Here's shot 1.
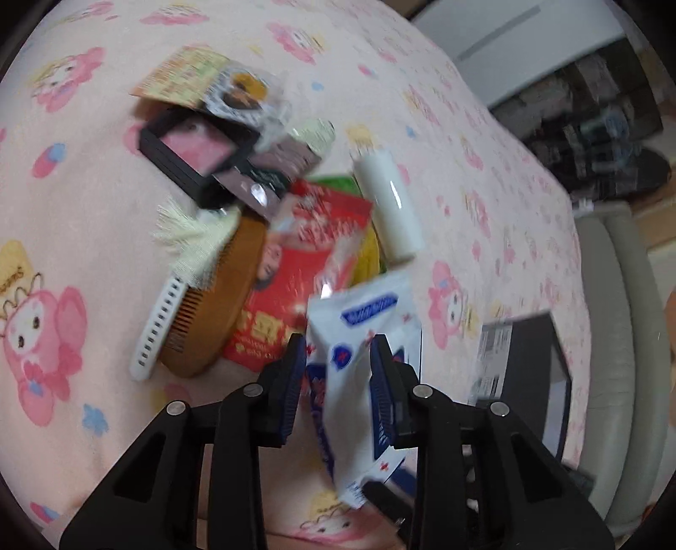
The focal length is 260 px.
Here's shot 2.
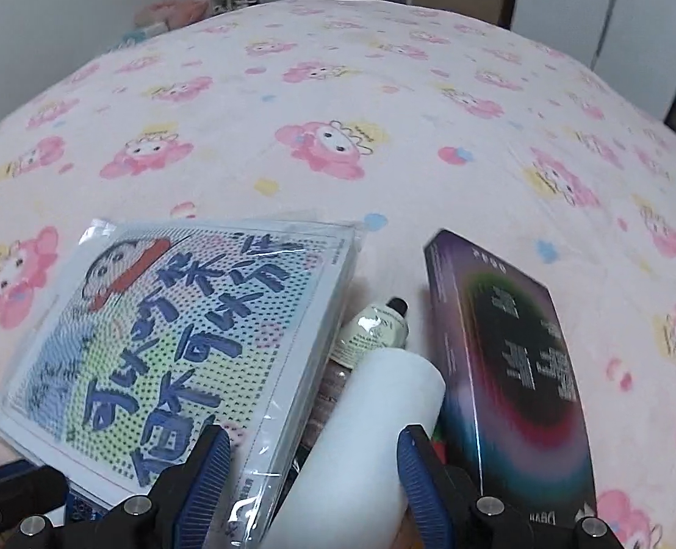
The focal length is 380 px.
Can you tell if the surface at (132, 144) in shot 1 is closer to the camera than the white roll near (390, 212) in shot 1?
Yes.

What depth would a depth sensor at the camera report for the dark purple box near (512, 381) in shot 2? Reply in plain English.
I'd estimate 15.8 cm.

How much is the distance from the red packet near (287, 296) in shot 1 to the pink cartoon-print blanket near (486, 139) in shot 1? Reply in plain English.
About 76.0 cm apart.

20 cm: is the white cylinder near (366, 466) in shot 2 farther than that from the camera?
No.

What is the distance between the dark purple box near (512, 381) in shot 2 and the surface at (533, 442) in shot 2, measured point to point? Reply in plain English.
Roughly 3.1 cm in a straight line.

